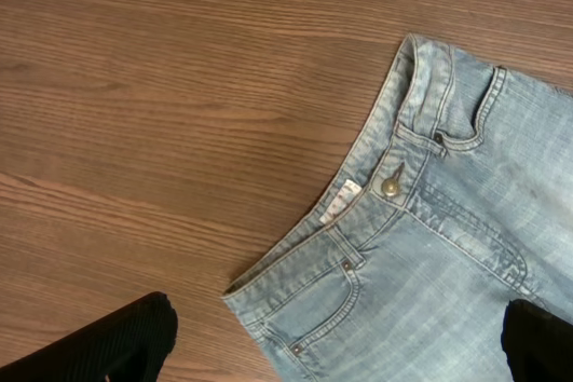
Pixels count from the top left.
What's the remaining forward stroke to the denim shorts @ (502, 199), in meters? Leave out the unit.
0.231
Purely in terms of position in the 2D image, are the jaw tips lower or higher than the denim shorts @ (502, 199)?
lower
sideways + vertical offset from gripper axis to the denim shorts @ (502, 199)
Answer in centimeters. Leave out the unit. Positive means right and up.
[+15.9, -8.6]
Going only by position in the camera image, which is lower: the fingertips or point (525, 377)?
point (525, 377)
